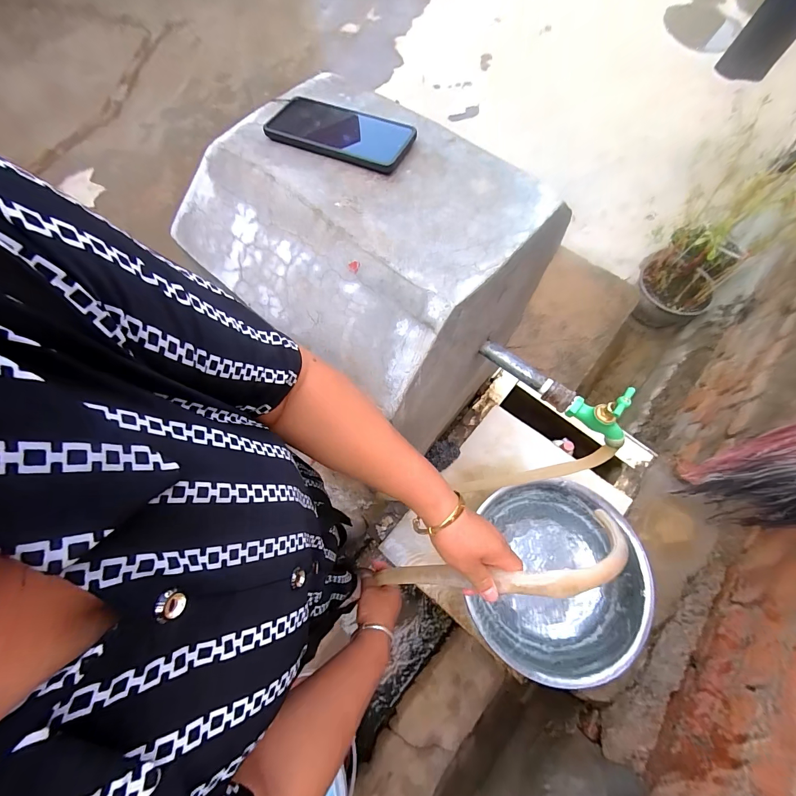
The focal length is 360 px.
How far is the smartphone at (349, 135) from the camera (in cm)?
41.8
